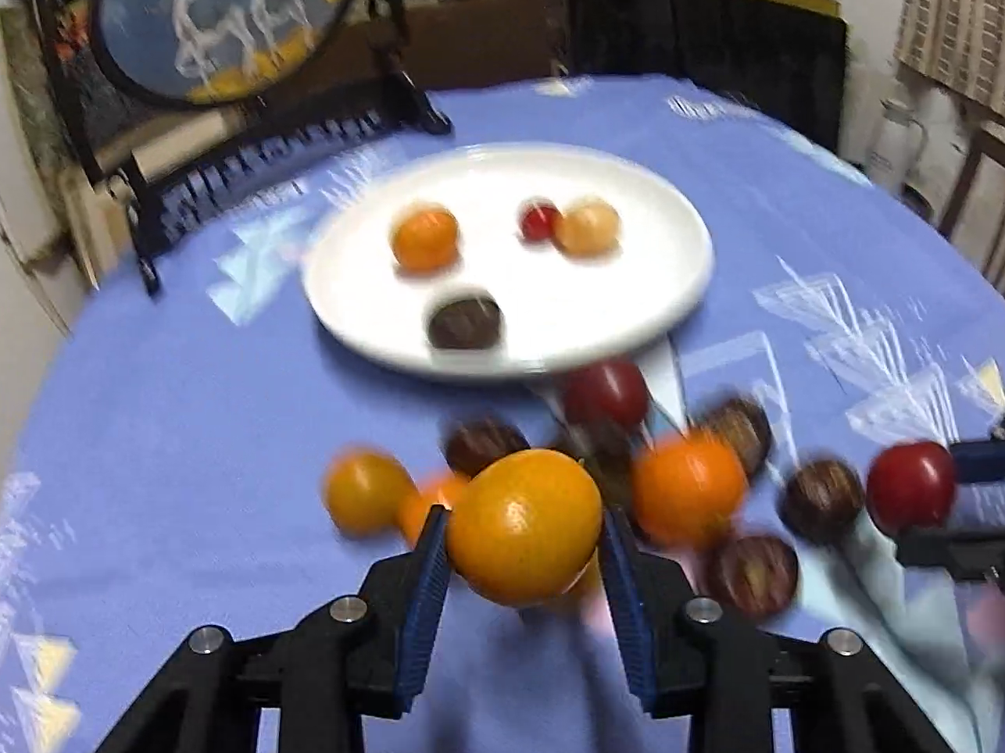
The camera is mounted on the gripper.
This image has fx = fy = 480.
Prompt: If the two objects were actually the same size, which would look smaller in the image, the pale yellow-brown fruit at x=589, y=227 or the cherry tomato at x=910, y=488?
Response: the pale yellow-brown fruit

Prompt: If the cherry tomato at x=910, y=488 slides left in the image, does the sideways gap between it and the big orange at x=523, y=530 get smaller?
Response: yes

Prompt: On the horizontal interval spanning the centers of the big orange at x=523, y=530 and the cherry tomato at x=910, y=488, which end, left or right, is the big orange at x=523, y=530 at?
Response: left

